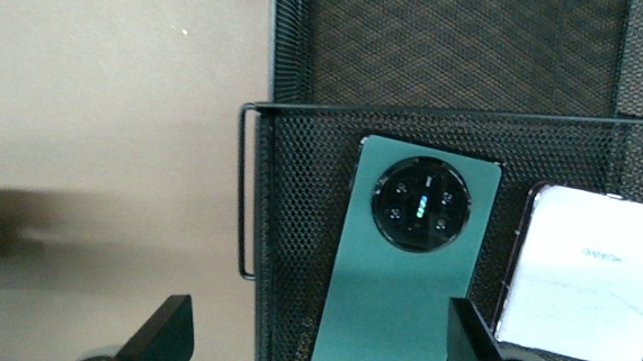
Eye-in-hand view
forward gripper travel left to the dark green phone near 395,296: 5.1 cm
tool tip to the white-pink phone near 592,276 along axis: 4.5 cm
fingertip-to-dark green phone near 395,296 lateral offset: 3.3 cm to the right
